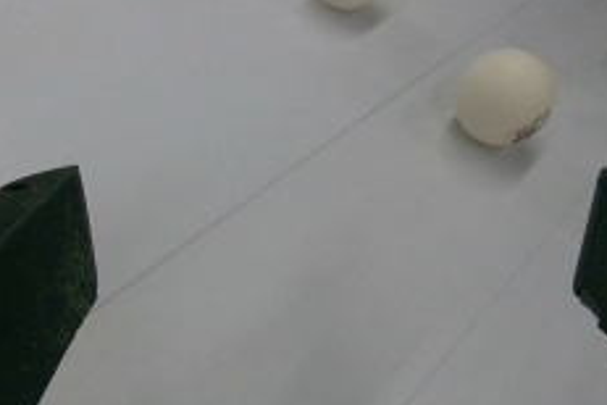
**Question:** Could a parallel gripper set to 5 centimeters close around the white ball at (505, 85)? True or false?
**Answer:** True

